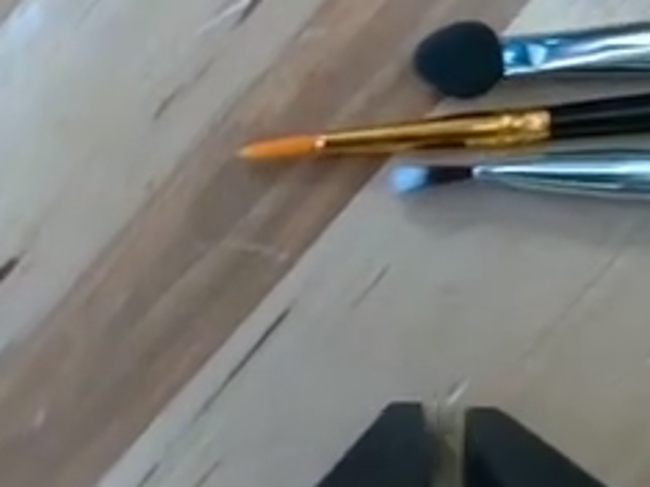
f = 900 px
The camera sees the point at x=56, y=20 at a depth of 9.8cm.
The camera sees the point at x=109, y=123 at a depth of 9.9cm.
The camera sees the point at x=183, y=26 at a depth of 9.9cm.
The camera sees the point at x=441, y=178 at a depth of 9.9cm.
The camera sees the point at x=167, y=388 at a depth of 10.0cm.
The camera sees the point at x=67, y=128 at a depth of 9.9cm.
